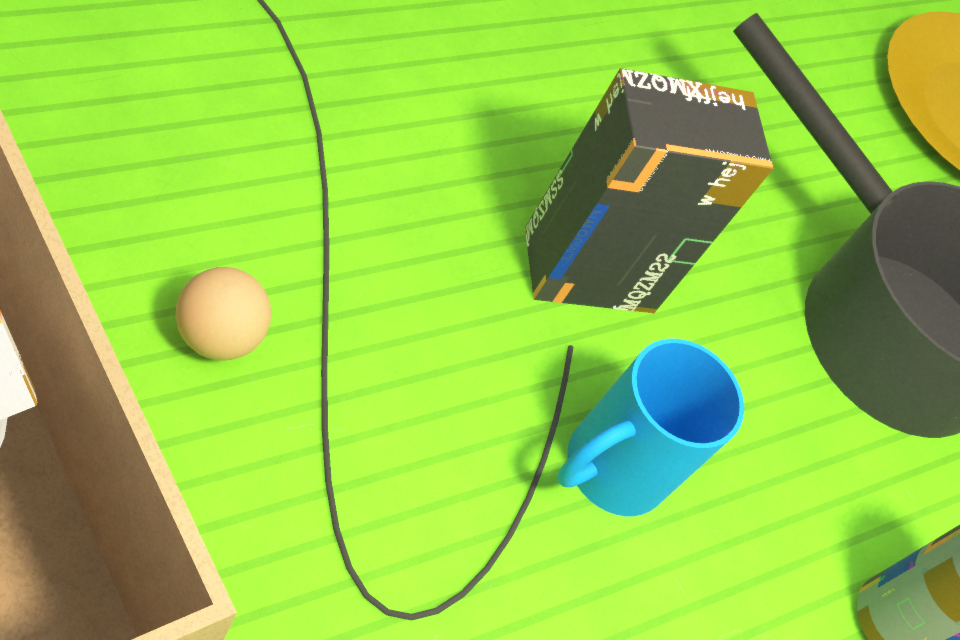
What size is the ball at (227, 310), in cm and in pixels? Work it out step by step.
Physical span ≈ 5.5 cm
Edge pixels: (181, 334), (265, 292)
Apparent span = √((265 - 181)² + (334 - 292)²) = 94 px
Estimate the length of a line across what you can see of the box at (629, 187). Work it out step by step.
Physical span ≈ 11.1 cm
Edge pixels: (570, 152), (715, 238)
Apparent span = √((715 - 570)² + (238 - 152)²) = 169 px
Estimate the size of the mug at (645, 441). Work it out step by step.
Physical span ≈ 12.4 cm
Edge pixels: (593, 503), (718, 357)
Apparent span = √((718 - 593)² + (503 - 357)²) = 192 px
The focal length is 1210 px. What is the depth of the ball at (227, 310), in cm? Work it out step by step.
Depth = focal length · physical span / apparent span = 1210 · 5.5 / 94 = 70.8 cm
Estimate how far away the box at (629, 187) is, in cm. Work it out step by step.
Depth = focal length · physical span / apparent span = 1210 · 11.1 / 169 = 79.5 cm
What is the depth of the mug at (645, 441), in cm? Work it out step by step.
Depth = focal length · physical span / apparent span = 1210 · 12.4 / 192 = 78.1 cm
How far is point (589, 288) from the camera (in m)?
0.846
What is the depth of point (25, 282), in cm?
62.3
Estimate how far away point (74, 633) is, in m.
0.637
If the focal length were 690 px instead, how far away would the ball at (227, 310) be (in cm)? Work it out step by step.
Depth = focal length · physical span / apparent span = 690 · 5.5 / 94 = 40.4 cm
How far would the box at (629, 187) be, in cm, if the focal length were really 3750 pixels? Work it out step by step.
Depth = focal length · physical span / apparent span = 3750 · 11.1 / 169 = 246.3 cm
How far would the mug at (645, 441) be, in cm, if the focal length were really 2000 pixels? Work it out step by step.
Depth = focal length · physical span / apparent span = 2000 · 12.4 / 192 = 129.2 cm
